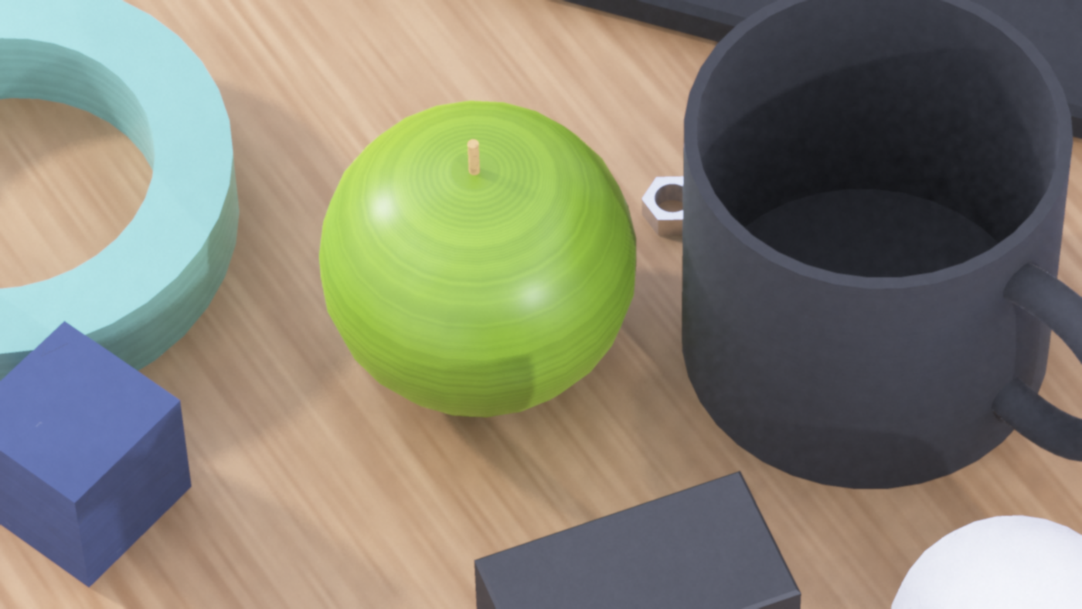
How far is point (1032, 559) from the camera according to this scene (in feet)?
3.591

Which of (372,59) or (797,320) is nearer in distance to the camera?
(797,320)

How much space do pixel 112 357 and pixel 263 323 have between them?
0.059 meters

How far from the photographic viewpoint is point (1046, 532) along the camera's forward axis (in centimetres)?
110.3

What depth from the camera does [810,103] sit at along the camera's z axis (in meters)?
1.188

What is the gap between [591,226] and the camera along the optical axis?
45.16 inches

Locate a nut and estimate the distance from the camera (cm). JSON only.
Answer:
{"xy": [659, 195], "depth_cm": 122.0}

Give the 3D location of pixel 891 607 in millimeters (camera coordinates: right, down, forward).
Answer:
(81, 70, 1154)

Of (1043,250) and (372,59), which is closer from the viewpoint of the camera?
(1043,250)

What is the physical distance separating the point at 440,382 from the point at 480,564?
0.270 ft

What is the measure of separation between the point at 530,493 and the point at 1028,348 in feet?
0.398

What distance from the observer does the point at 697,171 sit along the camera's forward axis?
112.7cm

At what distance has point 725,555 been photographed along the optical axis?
107.8 centimetres

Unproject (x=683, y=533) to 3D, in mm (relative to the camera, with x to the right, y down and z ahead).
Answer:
(31, 50, 1081)

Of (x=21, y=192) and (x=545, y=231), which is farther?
(x=21, y=192)

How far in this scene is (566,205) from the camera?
45.05 inches

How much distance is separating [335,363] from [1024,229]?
0.179 meters

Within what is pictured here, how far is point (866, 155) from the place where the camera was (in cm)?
120.8
